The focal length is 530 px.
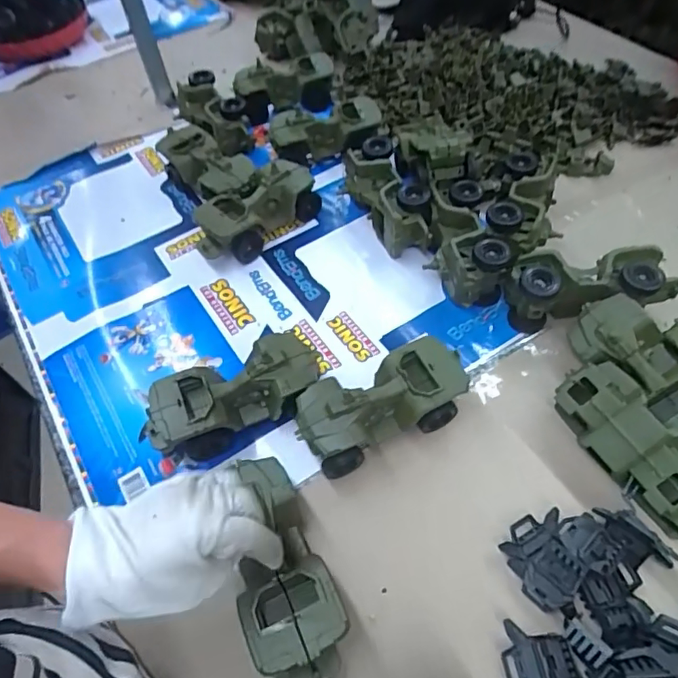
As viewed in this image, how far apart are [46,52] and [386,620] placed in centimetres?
124.6

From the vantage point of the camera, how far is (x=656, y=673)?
37.8cm

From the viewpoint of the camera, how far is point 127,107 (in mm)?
993

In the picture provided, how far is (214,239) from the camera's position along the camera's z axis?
699 mm

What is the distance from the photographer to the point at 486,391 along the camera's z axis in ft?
1.94

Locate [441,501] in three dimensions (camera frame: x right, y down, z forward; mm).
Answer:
(103, 162, 527)

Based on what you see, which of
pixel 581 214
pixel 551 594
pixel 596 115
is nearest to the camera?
pixel 551 594

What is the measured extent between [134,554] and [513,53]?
949 mm

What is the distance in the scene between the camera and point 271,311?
26.67 inches

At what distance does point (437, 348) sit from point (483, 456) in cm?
12.2

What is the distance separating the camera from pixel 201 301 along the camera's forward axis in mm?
702

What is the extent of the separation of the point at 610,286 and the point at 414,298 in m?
0.23

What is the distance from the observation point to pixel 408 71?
2.945ft

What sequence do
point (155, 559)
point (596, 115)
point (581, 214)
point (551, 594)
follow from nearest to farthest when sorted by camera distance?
point (155, 559), point (551, 594), point (581, 214), point (596, 115)

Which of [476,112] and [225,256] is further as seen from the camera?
[476,112]

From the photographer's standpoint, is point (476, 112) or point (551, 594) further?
point (476, 112)

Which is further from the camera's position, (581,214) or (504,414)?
(581,214)

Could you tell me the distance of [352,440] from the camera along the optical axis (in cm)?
50.2

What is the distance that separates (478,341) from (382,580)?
0.999 feet

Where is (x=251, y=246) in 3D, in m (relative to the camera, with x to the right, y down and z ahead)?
(-0.119, -0.126, 0.719)

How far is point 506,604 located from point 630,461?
0.577ft

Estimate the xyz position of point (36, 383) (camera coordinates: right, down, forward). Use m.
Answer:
(-0.363, 0.054, 0.633)

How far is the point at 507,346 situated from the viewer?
0.64 meters
